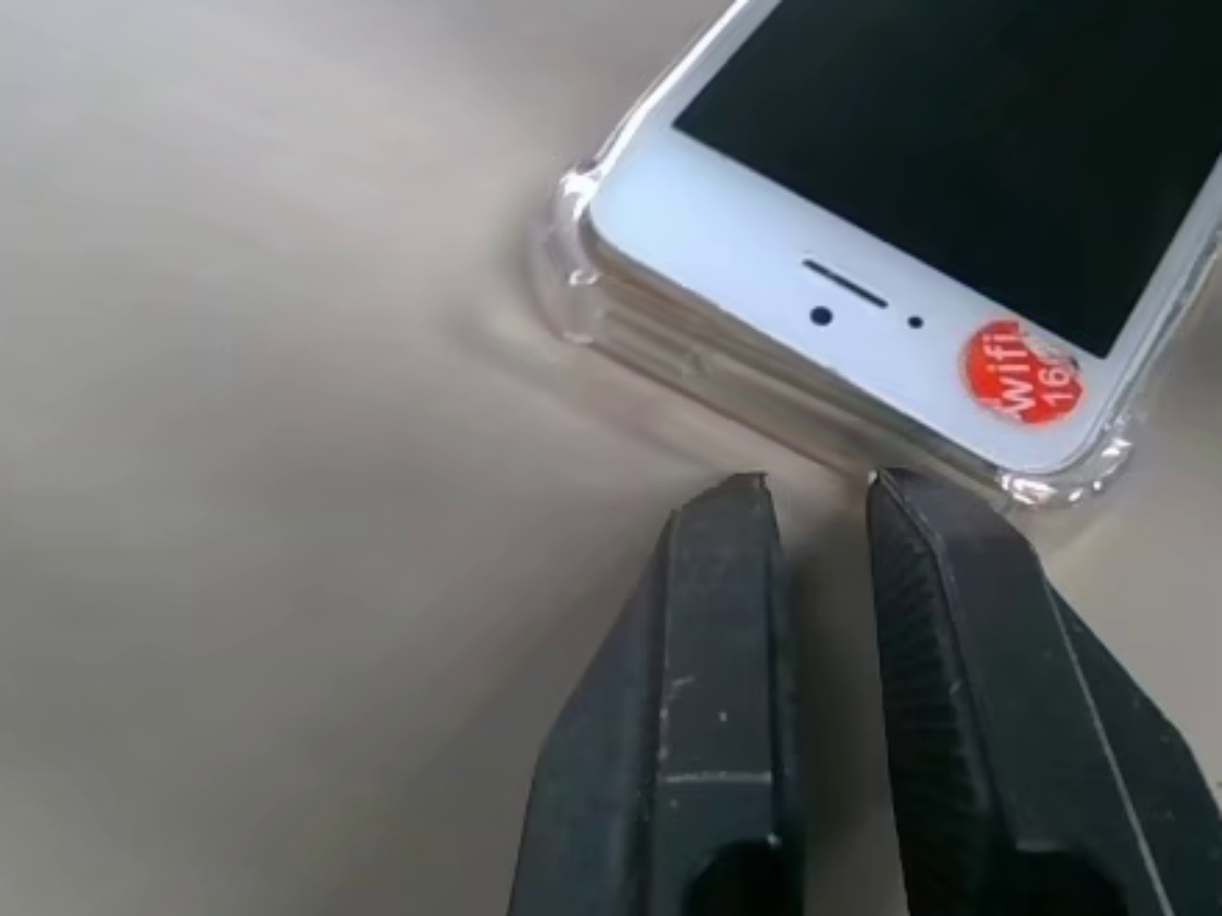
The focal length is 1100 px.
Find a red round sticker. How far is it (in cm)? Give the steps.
Pixel: (1025, 380)
Edges: (969, 342), (1073, 411)
Size in pixels = √((1073 − 969)² + (411 − 342)²) = 125 px
True size ≈ 1.2 cm
Distance = focal length × true size ÷ size in pixels = 1100 × 1.2 ÷ 125 = 10.6 cm
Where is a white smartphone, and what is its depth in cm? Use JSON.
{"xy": [945, 160], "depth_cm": 11.4}
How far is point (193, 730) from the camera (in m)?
0.088
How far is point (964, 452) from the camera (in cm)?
10.0
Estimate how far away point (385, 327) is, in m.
0.109
